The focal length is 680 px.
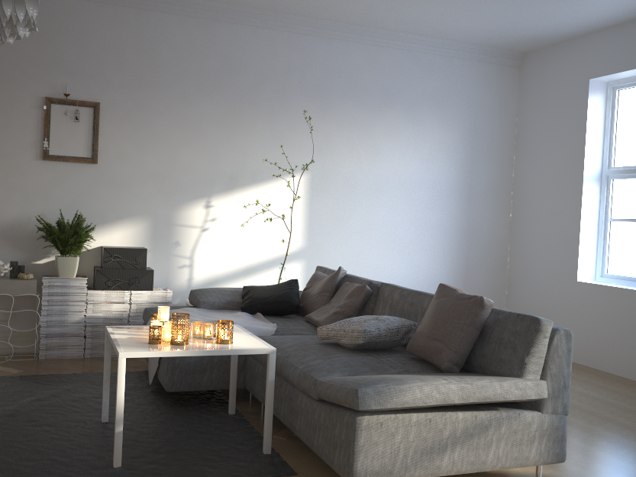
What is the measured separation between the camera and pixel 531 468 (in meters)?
3.20

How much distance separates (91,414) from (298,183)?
278 centimetres

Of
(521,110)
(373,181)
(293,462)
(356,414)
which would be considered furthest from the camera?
(521,110)

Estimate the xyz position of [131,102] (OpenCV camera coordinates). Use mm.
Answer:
(-1450, -1058, 5240)

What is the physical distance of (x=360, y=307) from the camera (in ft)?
14.0

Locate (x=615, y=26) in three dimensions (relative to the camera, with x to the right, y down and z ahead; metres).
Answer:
(2.40, -1.72, 5.50)

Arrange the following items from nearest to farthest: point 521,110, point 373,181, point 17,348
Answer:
1. point 17,348
2. point 373,181
3. point 521,110

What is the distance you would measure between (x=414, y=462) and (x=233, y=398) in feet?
4.43

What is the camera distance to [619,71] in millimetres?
5443

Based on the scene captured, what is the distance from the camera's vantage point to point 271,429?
10.4 ft

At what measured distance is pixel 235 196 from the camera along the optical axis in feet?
18.3

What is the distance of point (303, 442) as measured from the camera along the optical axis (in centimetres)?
339

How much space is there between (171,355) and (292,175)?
2.58 m

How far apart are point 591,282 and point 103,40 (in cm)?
442

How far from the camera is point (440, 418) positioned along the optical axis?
2.77m

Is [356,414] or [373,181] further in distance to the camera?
[373,181]

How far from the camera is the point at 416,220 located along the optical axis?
6244 mm

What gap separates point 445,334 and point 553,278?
3.25 meters

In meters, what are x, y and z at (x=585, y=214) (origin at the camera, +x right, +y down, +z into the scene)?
(2.28, -0.20, 5.79)

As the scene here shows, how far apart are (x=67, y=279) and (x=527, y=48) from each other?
14.9 feet

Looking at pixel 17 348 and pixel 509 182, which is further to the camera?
pixel 509 182

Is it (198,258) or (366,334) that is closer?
(366,334)

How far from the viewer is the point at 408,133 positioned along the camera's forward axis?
6172 millimetres
